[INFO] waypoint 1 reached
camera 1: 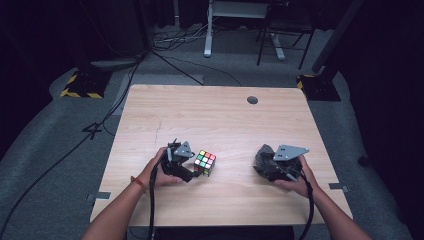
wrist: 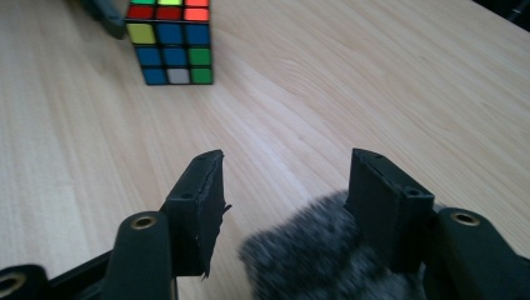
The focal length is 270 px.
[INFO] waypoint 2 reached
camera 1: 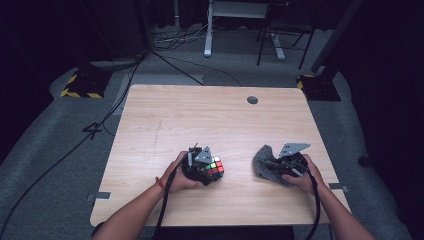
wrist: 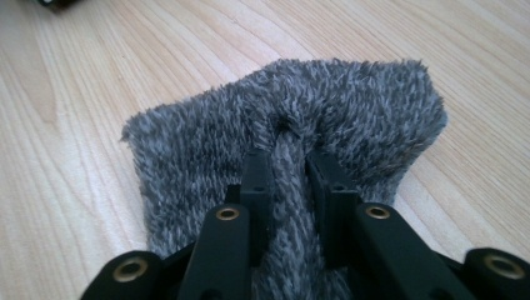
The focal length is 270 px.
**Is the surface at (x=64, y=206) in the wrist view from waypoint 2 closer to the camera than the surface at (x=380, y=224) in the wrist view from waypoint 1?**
no

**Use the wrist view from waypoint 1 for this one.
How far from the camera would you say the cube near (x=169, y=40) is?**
about 7.6in

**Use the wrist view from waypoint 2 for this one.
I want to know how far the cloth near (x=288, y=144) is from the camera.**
about 3.7in

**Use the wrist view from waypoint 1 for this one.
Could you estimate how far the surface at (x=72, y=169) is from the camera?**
about 6.8in

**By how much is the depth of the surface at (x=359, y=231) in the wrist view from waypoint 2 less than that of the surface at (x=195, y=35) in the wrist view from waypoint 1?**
5.0in

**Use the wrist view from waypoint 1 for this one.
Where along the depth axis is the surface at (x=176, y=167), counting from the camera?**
about 7.1in

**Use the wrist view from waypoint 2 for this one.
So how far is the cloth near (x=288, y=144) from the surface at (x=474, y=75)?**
about 5.3in

